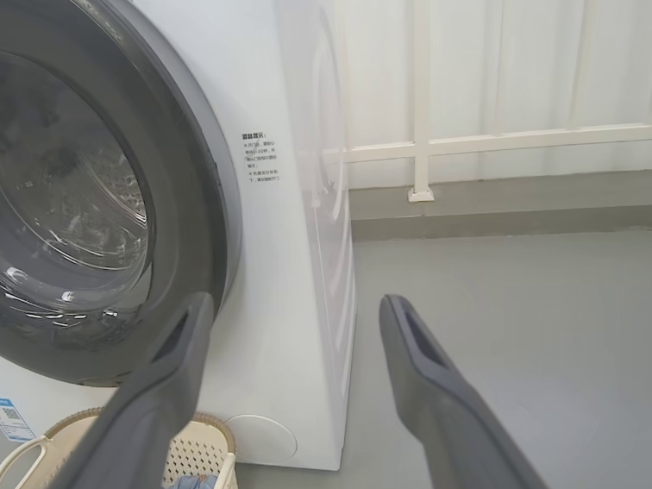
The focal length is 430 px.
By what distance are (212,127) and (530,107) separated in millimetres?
1141

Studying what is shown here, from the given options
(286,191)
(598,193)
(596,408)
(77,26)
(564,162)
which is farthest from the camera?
(564,162)

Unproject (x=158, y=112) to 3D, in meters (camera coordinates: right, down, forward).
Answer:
(-0.133, -0.104, 0.328)

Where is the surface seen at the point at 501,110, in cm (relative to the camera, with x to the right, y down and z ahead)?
(48.4, -37.1, 125.5)

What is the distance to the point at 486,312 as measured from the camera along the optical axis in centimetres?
93.8

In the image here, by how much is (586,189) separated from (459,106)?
0.437 meters

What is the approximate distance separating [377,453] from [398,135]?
0.950 meters

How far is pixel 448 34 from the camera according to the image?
120.8 cm

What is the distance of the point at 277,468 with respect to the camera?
62.3cm

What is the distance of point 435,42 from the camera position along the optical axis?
1.220 metres

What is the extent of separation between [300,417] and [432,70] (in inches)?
41.61

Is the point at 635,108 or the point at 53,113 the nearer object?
the point at 53,113

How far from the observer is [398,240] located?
4.265ft

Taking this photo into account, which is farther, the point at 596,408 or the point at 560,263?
the point at 560,263

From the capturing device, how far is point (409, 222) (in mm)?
1274

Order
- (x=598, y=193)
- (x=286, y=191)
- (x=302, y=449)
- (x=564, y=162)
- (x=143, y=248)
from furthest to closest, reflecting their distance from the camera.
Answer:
(x=564, y=162), (x=598, y=193), (x=302, y=449), (x=143, y=248), (x=286, y=191)

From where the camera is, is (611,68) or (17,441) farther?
(611,68)

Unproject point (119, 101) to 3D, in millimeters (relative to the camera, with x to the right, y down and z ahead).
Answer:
(-173, -120, 344)

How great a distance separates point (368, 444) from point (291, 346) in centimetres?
28.2

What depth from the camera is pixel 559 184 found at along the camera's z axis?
1344 millimetres

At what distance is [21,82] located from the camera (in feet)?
1.284

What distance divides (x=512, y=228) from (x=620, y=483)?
0.763 metres

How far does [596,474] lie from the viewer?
586mm
